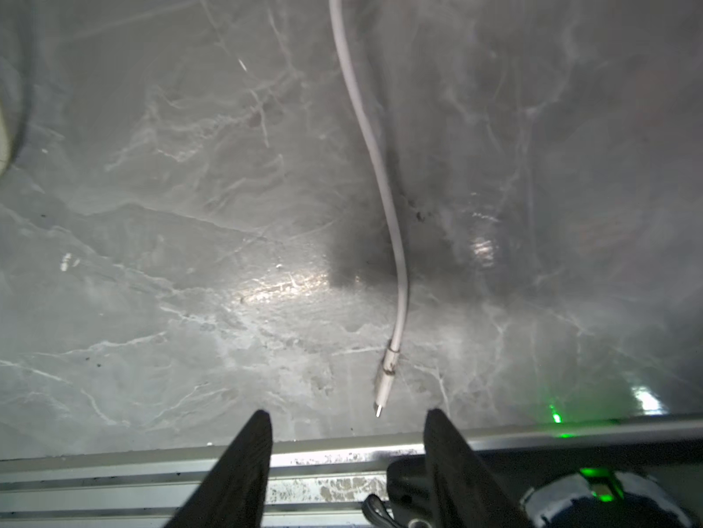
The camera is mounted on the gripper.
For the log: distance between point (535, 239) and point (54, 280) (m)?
0.240
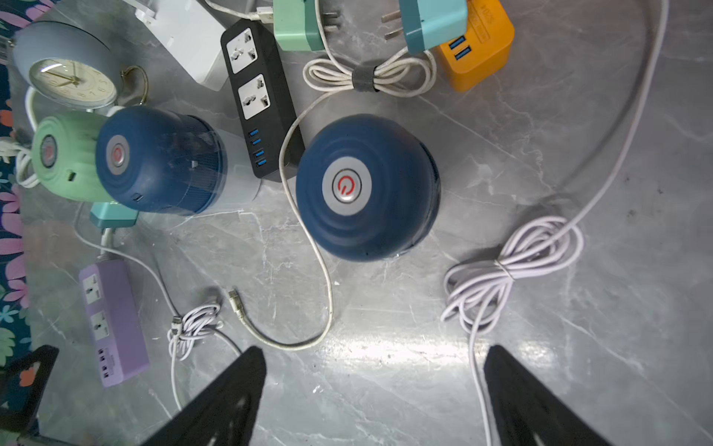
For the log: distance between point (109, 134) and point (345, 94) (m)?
0.204
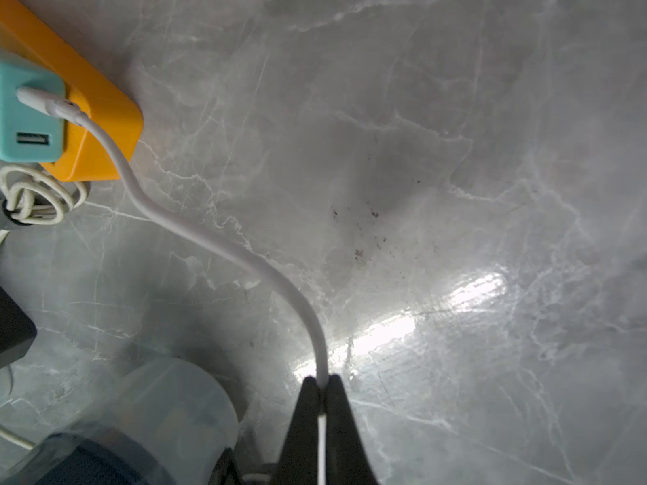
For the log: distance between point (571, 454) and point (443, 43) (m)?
0.205
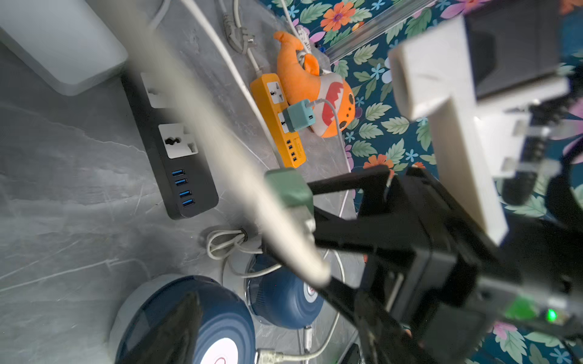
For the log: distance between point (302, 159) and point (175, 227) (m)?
0.239
